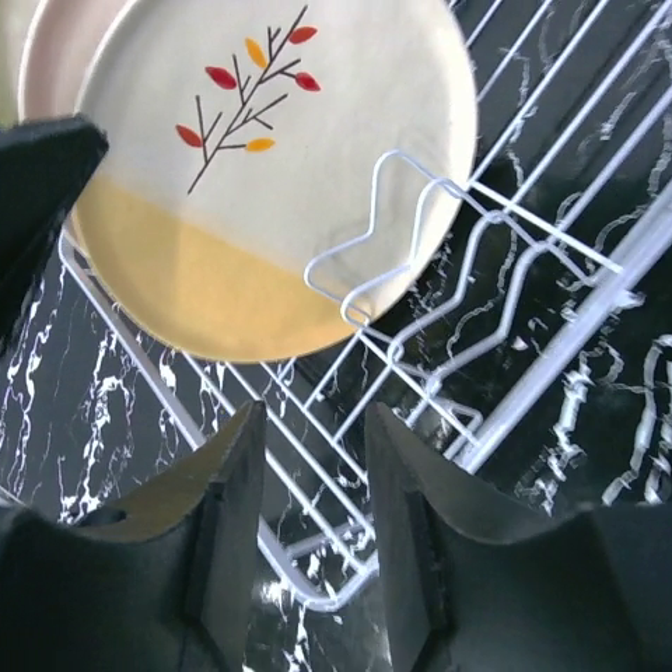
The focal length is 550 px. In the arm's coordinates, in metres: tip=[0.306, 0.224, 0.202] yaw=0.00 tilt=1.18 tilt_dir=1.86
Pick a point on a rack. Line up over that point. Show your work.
Rack: pixel (345, 538)
Where the gripper would land: (514, 438)
Offset right in the image ≈ -0.112 m
Offset up in the image ≈ -0.059 m
Image right, in the arm's axes = (cos(yaw), sin(yaw)) = (cos(0.00), sin(0.00)) = (1.000, 0.000)
Image up, in the arm's axes = (-sin(yaw), cos(yaw)) = (0.000, 1.000)
Move = offset right × image right + offset up × image up = -0.112 × (1.000, 0.000) + (-0.059) × (0.000, 1.000) = (-0.112, -0.059) m
New position = tip + move = (0.306, 0.224) + (-0.112, -0.059) = (0.194, 0.165) m
Length of the move = √((-0.112)² + (-0.059)²) = 0.127 m
Lined up before the move (within 0.02 m)? 0.127 ≥ 0.02, so no
